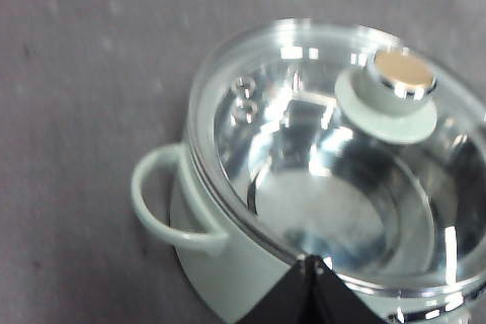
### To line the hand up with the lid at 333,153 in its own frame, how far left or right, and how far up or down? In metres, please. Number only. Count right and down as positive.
[0.021, 0.054]

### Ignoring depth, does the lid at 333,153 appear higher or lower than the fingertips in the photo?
higher

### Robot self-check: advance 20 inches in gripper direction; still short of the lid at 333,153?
no

